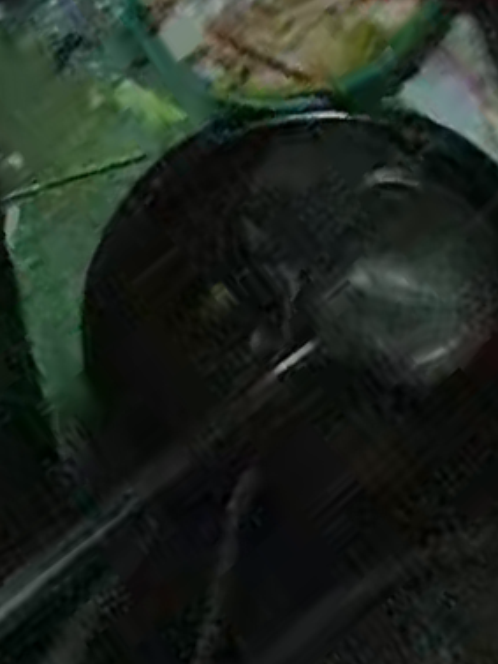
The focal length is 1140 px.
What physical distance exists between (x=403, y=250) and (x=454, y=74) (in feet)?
0.59

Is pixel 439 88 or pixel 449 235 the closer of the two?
pixel 449 235

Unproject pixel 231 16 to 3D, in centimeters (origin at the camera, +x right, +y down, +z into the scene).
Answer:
(-1.3, -22.3, 79.2)

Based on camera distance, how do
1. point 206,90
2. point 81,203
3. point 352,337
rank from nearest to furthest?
point 352,337, point 206,90, point 81,203

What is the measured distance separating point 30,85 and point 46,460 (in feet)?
0.95

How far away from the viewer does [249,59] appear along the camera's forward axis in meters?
0.79

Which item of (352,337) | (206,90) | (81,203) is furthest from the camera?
(81,203)

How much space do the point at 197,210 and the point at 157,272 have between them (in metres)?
0.05

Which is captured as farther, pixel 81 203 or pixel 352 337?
pixel 81 203

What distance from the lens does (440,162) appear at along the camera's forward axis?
0.74m

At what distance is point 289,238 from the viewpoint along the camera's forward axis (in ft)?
2.42

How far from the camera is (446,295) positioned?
0.71m

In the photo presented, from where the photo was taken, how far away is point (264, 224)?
2.434ft

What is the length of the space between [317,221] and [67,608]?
0.30 meters

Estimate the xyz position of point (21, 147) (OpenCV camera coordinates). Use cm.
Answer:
(-17.2, -14.0, 86.2)

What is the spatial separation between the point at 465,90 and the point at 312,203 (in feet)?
0.58

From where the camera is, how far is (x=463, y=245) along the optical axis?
2.371ft

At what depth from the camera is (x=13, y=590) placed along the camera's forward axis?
1.833 feet

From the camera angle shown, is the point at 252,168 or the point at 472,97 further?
the point at 472,97

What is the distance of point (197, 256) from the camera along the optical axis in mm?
736

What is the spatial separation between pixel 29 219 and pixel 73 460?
0.793 feet

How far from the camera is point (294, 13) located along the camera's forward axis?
79.3 cm

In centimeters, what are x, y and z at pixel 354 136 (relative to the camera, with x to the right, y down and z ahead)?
(7.0, -12.9, 74.3)
